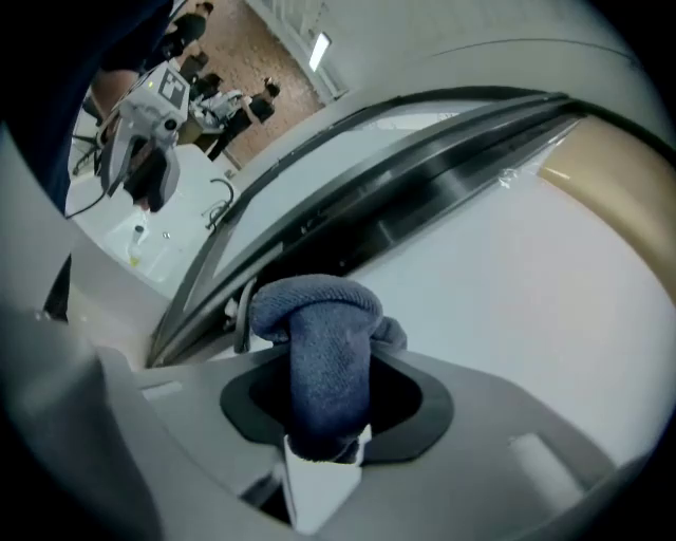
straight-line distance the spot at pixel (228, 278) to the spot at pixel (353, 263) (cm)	26.8
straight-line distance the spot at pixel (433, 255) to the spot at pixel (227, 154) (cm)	419.5
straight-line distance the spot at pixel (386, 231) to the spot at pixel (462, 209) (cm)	11.1
